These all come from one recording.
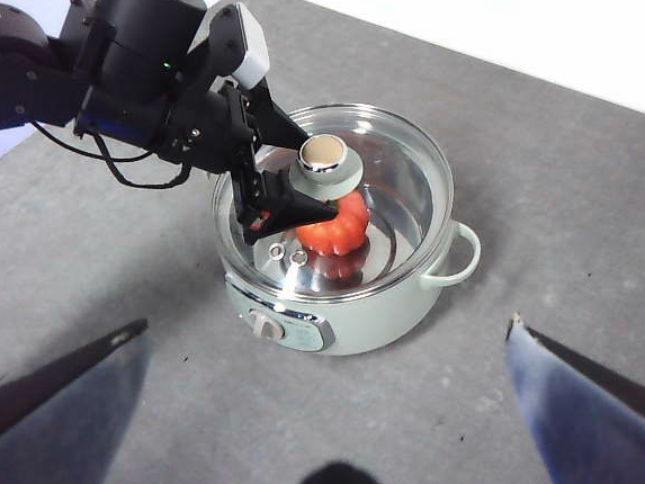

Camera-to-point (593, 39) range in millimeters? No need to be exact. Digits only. 673
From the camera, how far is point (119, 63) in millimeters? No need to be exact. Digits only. 320
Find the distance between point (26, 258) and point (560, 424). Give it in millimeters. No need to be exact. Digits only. 707
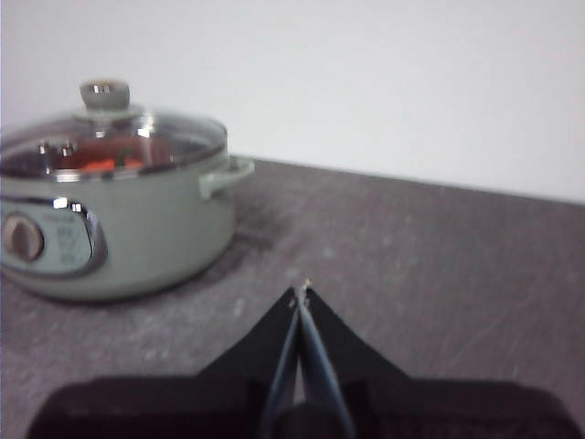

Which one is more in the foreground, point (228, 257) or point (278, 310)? point (278, 310)
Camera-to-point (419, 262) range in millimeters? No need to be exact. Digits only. 491
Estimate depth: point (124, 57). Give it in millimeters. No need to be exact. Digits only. 883
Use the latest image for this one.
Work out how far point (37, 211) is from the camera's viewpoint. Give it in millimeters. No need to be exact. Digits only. 333
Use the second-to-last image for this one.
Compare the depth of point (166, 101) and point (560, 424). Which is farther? point (166, 101)
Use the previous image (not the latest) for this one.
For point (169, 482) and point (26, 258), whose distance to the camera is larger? point (26, 258)
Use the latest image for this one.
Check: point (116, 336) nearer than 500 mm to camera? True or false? True.
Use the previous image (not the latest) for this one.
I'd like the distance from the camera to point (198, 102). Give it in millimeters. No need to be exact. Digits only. 357
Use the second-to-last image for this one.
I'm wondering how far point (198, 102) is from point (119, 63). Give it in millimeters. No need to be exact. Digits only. 56
